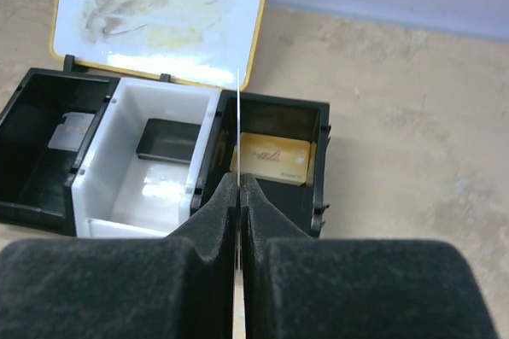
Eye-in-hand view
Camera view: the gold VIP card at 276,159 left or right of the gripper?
right
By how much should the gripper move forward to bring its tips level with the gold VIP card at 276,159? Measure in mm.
approximately 160 mm
